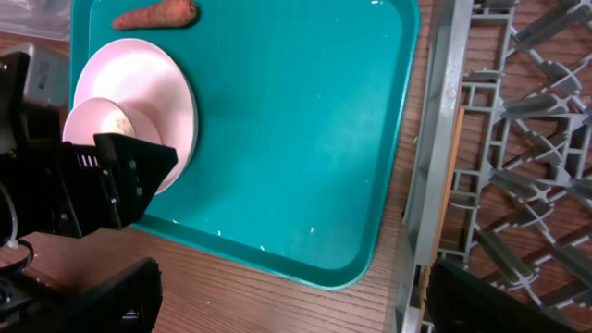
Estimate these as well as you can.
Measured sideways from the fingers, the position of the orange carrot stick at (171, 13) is 0.130 meters left.
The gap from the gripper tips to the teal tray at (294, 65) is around 0.248 meters.
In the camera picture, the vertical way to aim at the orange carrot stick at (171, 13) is up.
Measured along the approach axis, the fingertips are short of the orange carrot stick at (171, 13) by 0.279 meters.
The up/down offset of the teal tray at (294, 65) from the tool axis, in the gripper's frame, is 0.037 meters up.
